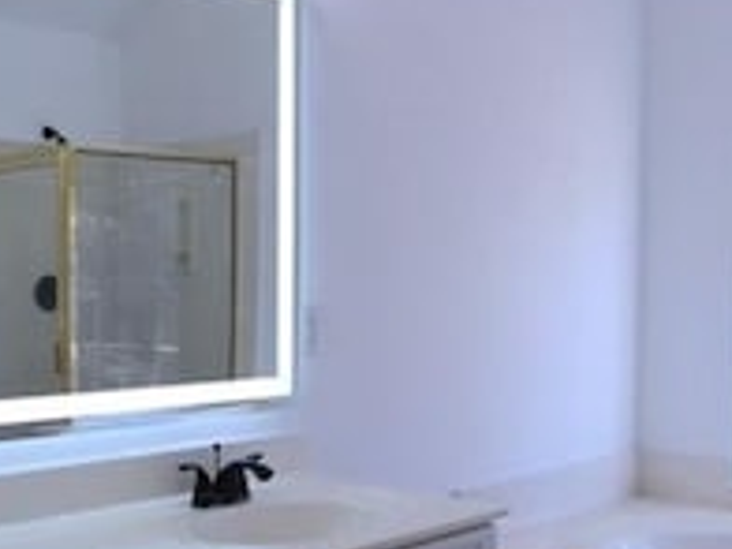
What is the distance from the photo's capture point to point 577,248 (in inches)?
137

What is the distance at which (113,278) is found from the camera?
218 cm

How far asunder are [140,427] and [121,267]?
13.0 inches

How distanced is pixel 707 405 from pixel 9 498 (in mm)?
2513

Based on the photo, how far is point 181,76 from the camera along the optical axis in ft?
7.50

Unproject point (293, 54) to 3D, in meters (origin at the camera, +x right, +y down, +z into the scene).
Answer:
(-0.17, -0.50, 2.51)

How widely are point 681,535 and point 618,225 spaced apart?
1.01 metres

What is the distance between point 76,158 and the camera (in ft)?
6.89

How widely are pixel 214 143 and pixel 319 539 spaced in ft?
2.96

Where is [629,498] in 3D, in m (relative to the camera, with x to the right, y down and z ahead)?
(0.87, 0.76, 3.74)

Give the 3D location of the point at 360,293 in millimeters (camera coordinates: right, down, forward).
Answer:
(-21, 48, 2693)

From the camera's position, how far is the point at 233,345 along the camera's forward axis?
242cm

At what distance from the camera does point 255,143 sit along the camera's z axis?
2.45m

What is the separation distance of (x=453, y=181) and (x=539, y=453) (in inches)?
36.0

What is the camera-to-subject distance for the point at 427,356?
2.89 meters

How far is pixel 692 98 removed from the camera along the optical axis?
3713 millimetres

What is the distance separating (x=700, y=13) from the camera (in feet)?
12.1

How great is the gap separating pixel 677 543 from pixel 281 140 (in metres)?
1.80
